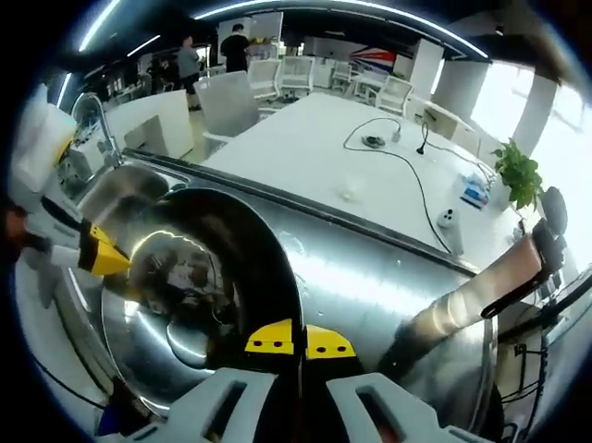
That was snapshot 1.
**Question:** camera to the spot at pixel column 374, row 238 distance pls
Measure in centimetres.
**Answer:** around 31.7 centimeters

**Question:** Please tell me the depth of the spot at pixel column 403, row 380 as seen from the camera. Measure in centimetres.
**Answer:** around 17.6 centimeters

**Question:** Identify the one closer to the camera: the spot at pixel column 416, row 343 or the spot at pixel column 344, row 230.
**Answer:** the spot at pixel column 416, row 343

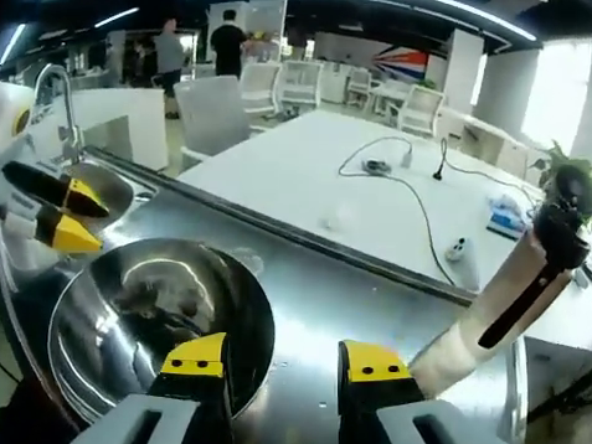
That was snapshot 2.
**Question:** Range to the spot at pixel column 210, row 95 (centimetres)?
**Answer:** around 124.9 centimeters

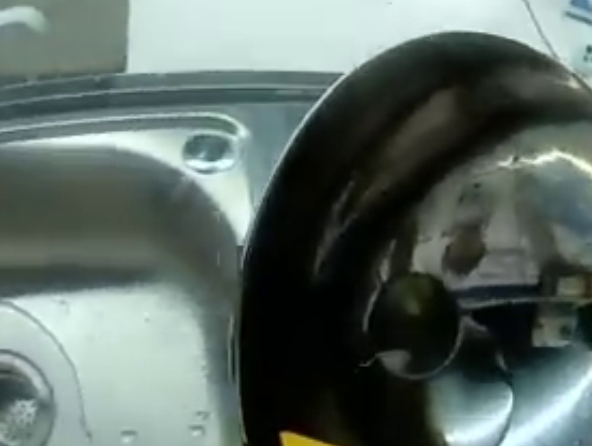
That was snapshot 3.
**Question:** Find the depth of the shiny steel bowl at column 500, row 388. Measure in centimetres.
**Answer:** around 15.9 centimeters

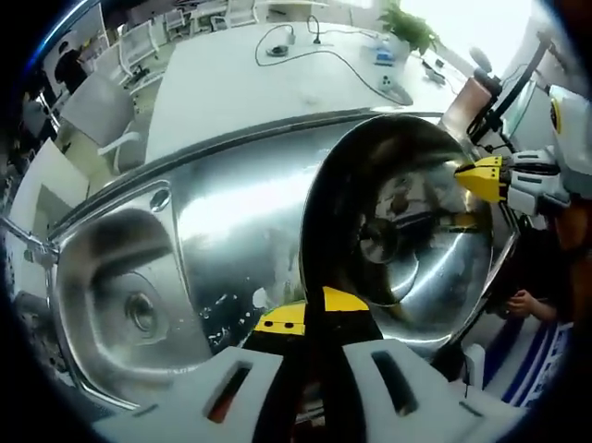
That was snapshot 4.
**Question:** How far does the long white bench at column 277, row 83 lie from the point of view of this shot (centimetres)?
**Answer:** around 44.0 centimeters

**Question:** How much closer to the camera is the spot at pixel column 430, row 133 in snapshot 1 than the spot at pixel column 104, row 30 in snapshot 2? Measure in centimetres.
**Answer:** 228.2 centimeters

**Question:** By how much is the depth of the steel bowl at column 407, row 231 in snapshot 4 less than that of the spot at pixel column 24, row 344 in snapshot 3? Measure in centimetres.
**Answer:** 18.2 centimeters

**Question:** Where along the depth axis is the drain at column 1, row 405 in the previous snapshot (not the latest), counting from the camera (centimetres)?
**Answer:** around 31.3 centimeters

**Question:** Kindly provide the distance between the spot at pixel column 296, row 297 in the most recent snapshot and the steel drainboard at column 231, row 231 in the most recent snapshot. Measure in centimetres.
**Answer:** around 11.0 centimeters

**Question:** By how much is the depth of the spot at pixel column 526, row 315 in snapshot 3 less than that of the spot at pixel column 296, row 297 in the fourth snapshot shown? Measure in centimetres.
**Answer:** 3.7 centimeters

